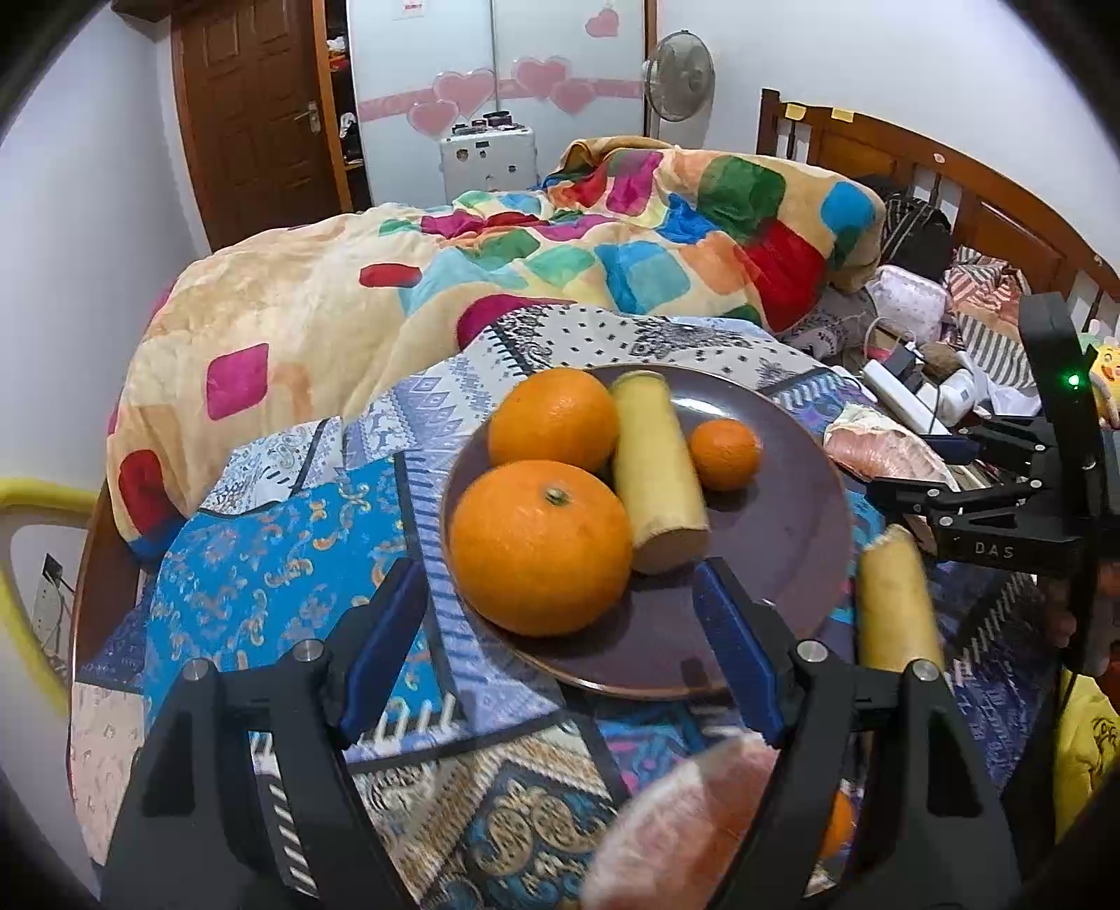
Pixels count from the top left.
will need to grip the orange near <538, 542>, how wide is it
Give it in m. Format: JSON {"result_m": 0.062}
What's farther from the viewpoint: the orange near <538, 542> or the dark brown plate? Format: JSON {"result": "dark brown plate"}
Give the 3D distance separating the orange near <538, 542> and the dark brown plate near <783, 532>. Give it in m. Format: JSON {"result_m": 0.125}
